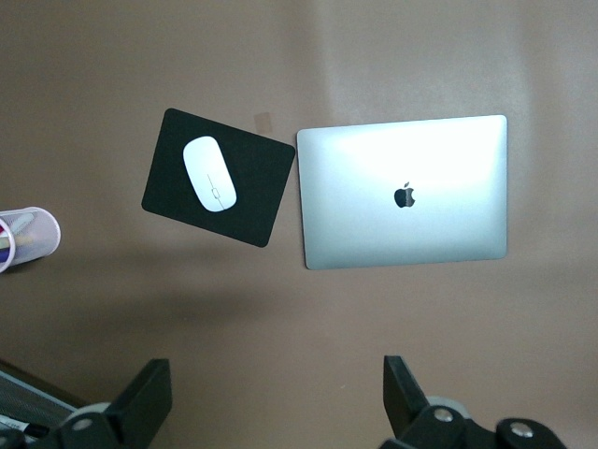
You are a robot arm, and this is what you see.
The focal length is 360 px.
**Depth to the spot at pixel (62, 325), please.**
~0.597 m.

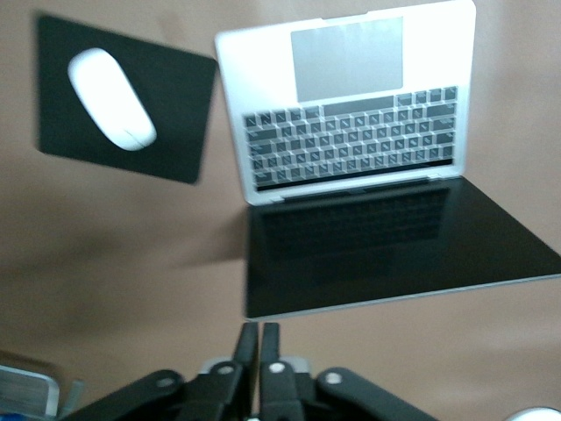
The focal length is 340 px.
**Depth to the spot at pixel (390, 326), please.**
~0.568 m.

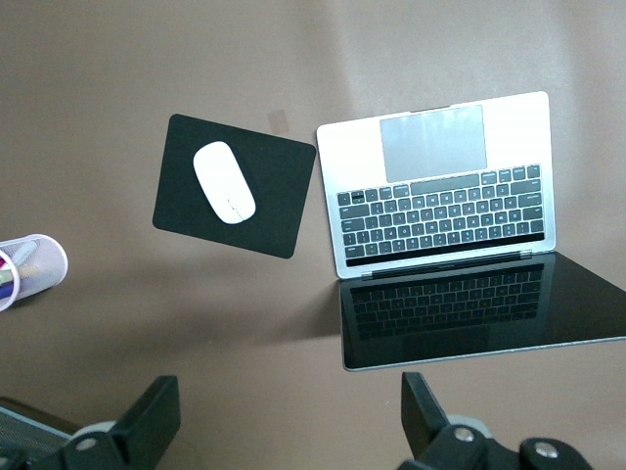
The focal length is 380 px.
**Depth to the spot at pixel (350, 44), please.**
~0.490 m.

